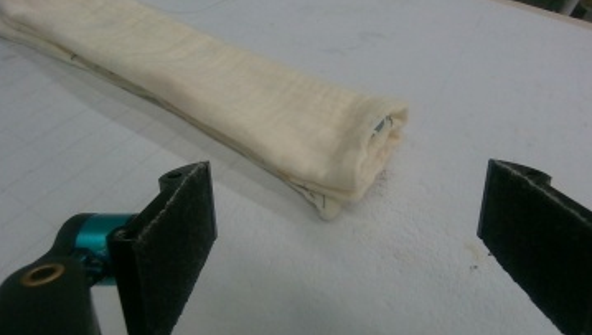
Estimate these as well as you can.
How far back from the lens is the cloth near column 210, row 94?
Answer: 19.2 cm
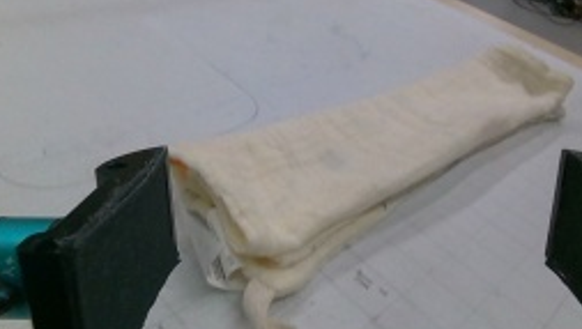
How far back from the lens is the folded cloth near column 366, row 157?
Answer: 25.3 cm
